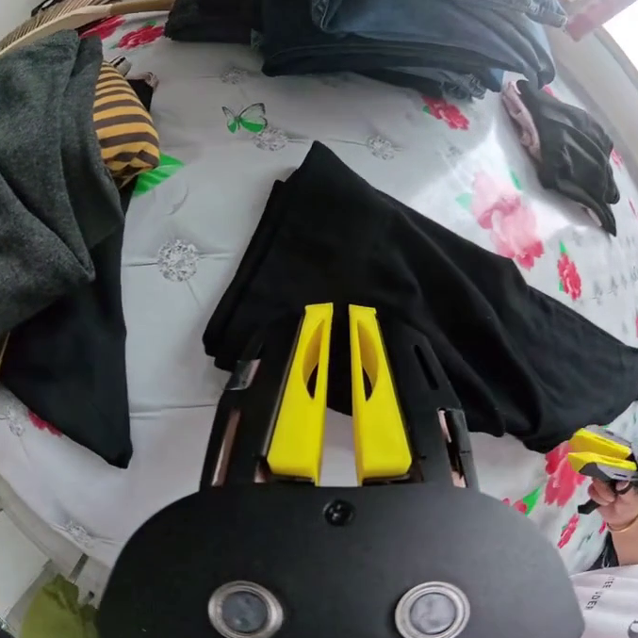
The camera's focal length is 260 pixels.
Q1. Pixel (431, 130) is how far from pixel (494, 247)?
A. 167 millimetres B. 77 millimetres
A1. A. 167 millimetres

Q2. How far from pixel (519, 171) is pixel (505, 494)?
A. 950 millimetres B. 454 millimetres
A2. B. 454 millimetres

Q3. What is the depth value of pixel (483, 237)?
A. 253 millimetres B. 967 millimetres C. 495 millimetres D. 129 millimetres
A3. A. 253 millimetres

Q4. Calculate the distance from pixel (483, 237) to pixel (385, 469).
A. 137 millimetres B. 287 millimetres
A4. B. 287 millimetres

